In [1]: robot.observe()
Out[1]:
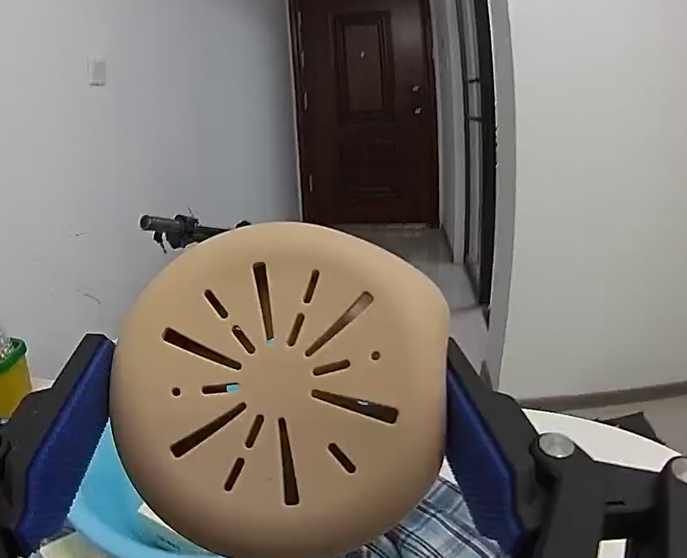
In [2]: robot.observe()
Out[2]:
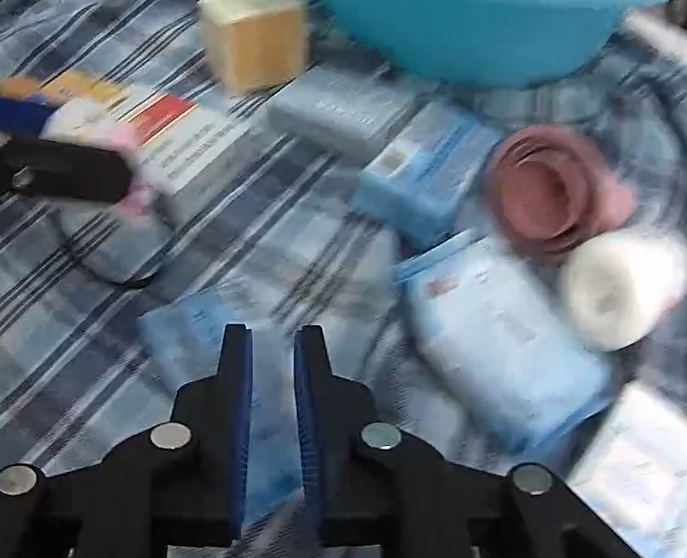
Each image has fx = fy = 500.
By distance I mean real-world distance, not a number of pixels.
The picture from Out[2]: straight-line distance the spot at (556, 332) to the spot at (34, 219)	24.1 centimetres
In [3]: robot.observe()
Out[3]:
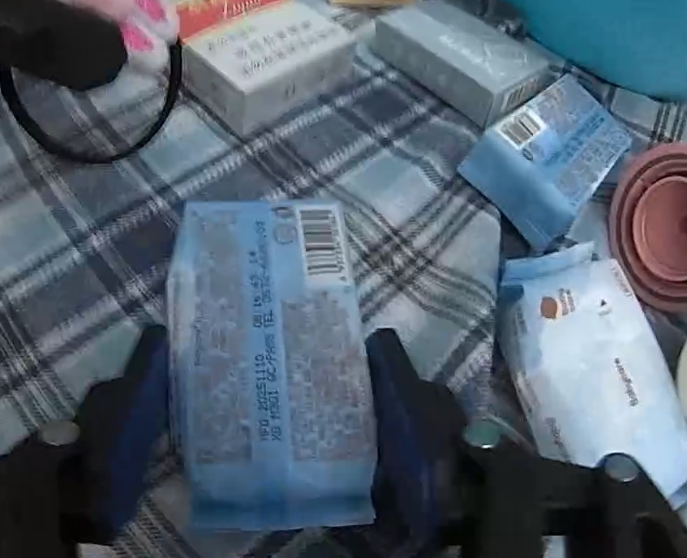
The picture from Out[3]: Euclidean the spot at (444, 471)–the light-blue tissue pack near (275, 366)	4.8 centimetres
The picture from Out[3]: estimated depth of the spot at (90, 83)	9.4 centimetres
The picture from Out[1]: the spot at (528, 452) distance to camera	8.0 centimetres
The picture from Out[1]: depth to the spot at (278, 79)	357.5 centimetres
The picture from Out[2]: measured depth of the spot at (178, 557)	13.6 centimetres
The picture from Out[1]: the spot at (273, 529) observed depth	9.0 centimetres
